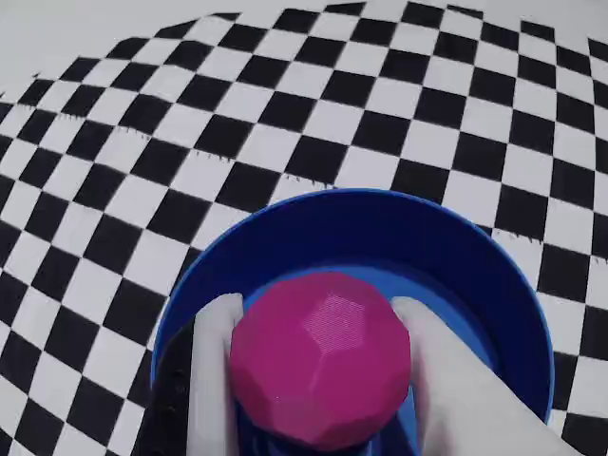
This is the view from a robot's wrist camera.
The round blue box @ (475, 256) vs the spot at (273, 157): is the first one nearer the camera?
A. No
B. Yes
B. Yes
Camera-to-spot at (250, 265) range?
A. 15 cm
B. 10 cm
A. 15 cm
Is it the spot at (234, 174) or the spot at (338, 325) that's farther from the camera?
A. the spot at (234, 174)
B. the spot at (338, 325)
A. the spot at (234, 174)
Out of the spot at (263, 218) and the spot at (553, 268), which one is the farther away?
A. the spot at (263, 218)
B. the spot at (553, 268)
B. the spot at (553, 268)
Could you estimate how far the spot at (531, 138) is from the camera?
A. 67 cm
B. 20 cm
C. 37 cm
B. 20 cm
How much is the distance from the spot at (250, 265) to the round blue box @ (475, 256)?
A. 3 cm
B. 7 cm
B. 7 cm
